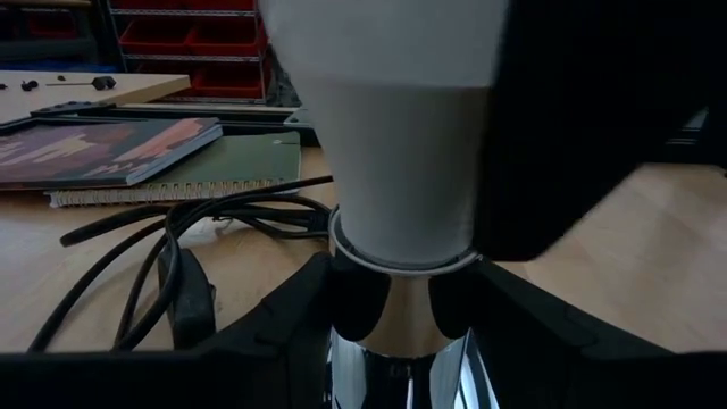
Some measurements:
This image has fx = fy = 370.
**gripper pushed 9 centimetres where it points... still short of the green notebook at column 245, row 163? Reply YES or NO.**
YES

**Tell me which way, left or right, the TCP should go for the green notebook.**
left

